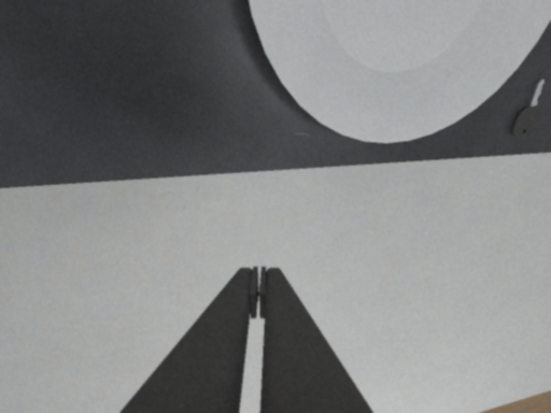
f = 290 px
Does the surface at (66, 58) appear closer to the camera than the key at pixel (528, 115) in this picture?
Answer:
yes
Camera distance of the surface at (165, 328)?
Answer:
around 28.0 cm
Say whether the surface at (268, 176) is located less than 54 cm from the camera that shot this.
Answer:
yes
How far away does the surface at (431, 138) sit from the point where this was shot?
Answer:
around 25.0 cm
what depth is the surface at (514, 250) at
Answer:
around 35.8 cm
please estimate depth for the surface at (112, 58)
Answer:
around 17.0 cm
